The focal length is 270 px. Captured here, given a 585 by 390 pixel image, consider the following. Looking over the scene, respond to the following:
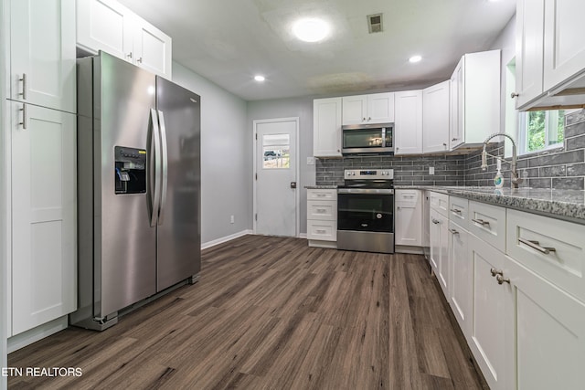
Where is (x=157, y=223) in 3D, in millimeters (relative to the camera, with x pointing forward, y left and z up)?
(2117, 1039, -218)

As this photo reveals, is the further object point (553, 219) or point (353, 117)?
point (353, 117)

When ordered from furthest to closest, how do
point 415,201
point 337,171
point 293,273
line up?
point 337,171
point 415,201
point 293,273

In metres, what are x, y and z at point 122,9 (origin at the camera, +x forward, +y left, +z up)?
(2.06, 1.27, 1.39)

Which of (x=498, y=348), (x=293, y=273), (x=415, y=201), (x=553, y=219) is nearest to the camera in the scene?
(x=553, y=219)

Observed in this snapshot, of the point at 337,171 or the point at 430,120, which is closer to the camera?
the point at 430,120

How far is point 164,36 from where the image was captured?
248 centimetres

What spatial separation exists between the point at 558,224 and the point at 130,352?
76.5 inches

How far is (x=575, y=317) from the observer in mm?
617

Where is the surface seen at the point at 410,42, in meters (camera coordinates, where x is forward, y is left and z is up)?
(2.95, -1.27, 1.64)

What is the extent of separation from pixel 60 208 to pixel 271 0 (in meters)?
2.19

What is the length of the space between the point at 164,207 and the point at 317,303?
142 cm

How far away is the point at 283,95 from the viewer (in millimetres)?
4805

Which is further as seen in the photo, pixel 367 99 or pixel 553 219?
pixel 367 99

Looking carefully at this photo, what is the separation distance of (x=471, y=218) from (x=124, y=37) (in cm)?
265

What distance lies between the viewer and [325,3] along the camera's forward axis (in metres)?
2.32

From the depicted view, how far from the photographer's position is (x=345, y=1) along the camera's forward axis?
229 centimetres

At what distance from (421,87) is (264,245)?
343 centimetres

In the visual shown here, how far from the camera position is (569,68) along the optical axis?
40.6 inches

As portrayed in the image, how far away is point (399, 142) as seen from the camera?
13.1 ft

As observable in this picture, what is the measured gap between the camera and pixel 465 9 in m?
2.38

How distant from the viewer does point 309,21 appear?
2.58 metres

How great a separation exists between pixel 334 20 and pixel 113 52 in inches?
73.9
